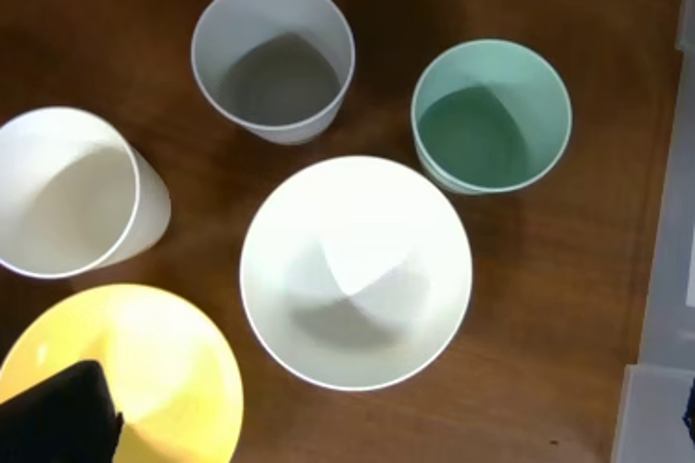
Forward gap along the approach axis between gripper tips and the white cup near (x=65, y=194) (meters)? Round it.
0.23 meters
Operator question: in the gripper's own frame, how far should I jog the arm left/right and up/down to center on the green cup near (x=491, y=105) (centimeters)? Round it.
5 centimeters to the right, 5 centimeters down
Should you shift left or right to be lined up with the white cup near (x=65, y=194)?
left
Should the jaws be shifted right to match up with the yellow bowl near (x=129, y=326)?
no
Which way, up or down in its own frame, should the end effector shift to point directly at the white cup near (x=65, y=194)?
down
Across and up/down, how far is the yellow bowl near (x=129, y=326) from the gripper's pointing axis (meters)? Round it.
0.16 meters to the left, 0.15 meters down
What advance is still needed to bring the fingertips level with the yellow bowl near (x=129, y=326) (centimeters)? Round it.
19 centimeters
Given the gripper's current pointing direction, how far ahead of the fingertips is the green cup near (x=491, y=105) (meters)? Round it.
0.28 meters
